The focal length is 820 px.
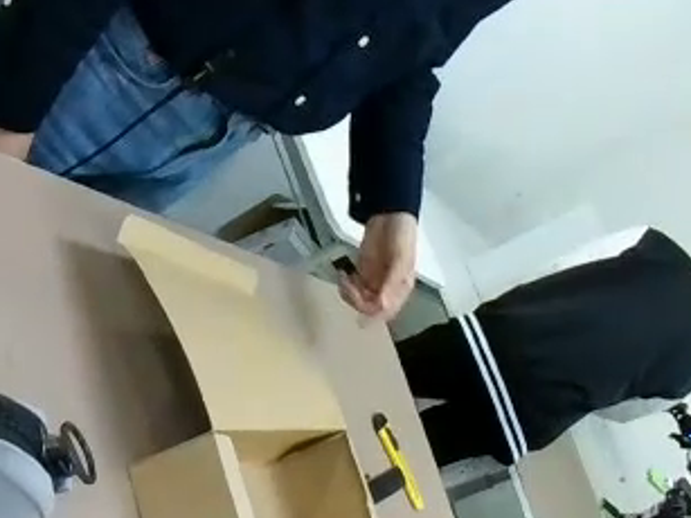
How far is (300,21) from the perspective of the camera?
2.388 ft

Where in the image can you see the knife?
(397, 462)

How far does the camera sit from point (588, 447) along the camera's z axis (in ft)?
10.422

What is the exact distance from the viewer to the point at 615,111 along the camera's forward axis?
3.150m

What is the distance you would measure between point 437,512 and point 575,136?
2.404 meters

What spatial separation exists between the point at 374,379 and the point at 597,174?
2807 mm

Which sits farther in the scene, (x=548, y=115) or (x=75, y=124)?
(x=548, y=115)

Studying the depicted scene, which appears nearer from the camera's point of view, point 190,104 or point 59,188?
point 59,188

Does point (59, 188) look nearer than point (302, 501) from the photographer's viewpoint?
Yes

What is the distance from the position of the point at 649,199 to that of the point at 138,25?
3.185m

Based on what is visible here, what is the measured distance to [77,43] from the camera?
0.650 metres

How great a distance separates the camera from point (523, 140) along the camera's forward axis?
10.354ft

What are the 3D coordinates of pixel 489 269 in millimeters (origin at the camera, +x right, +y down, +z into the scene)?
(448, 29, 2507)

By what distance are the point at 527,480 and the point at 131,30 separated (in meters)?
1.725

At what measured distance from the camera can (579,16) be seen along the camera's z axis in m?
2.555

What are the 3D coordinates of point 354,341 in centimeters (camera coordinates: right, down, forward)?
(1.4, 11.4, 113.7)

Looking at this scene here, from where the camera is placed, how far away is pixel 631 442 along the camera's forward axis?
10.165 ft

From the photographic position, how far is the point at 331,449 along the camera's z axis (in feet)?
2.585
